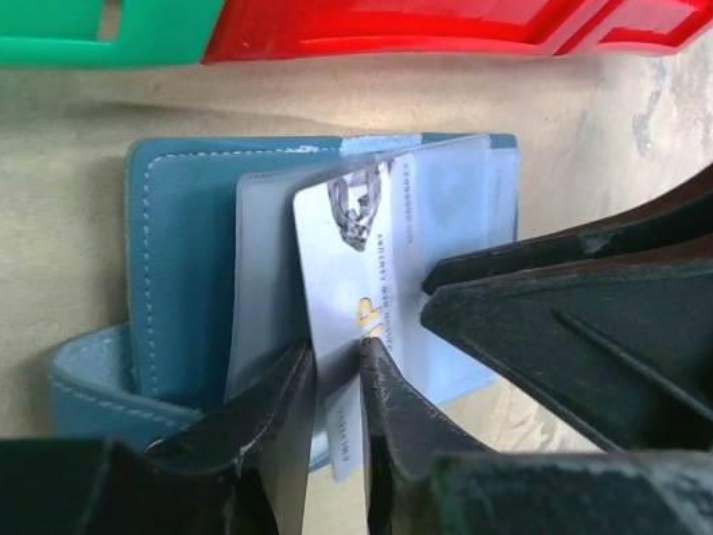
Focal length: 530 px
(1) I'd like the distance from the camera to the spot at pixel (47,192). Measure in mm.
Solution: 105 millimeters or so.
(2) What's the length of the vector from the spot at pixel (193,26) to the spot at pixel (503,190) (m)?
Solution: roughly 0.140 meters
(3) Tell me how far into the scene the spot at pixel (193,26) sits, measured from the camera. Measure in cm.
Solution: It's 8.0 centimeters away.
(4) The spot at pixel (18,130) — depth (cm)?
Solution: 9.9 centimeters.
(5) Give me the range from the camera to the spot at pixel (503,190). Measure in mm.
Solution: 195 millimeters, roughly.
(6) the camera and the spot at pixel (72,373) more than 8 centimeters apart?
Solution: Yes.
